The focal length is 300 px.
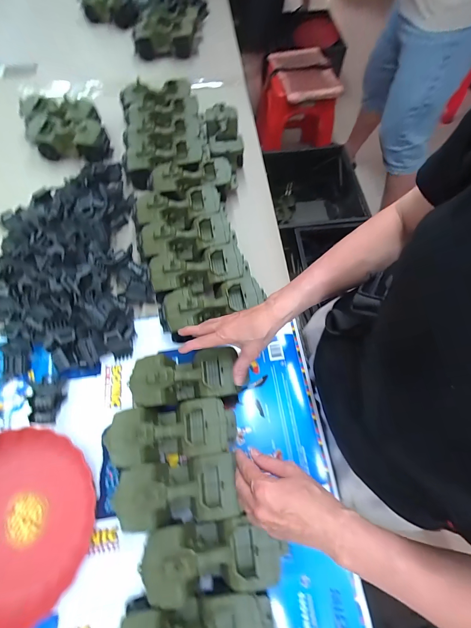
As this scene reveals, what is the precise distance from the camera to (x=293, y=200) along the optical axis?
1.50 meters

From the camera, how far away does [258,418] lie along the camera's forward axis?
0.51 metres

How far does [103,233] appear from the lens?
0.58 m

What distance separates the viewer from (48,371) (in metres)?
0.52

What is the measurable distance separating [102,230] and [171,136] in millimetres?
316

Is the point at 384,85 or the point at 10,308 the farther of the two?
the point at 384,85

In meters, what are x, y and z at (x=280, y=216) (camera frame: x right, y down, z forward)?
(0.219, -0.474, 1.459)

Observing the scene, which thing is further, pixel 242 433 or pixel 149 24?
pixel 149 24

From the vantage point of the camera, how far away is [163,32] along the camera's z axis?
2.800ft

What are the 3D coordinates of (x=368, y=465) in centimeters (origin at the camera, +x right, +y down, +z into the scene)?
(15.3, 17.5, 34.5)

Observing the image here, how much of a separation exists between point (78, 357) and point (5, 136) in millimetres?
873

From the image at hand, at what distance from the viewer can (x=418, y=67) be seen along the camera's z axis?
0.92 meters

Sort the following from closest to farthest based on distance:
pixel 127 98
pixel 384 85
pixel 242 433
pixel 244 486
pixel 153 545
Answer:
1. pixel 244 486
2. pixel 153 545
3. pixel 242 433
4. pixel 127 98
5. pixel 384 85

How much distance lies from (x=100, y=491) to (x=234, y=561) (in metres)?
0.23

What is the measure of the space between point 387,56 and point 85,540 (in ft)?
5.37

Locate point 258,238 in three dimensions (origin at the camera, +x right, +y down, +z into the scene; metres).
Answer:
(0.103, -0.332, 1.317)

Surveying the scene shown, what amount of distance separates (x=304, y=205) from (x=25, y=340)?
1369 millimetres

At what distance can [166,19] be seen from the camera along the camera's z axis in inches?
34.66

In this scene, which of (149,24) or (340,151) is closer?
(149,24)

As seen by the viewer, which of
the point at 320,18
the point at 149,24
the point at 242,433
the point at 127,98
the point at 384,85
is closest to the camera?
the point at 242,433

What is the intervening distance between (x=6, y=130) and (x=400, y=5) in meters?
1.37

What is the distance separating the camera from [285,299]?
0.40m

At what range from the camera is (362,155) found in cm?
160.1
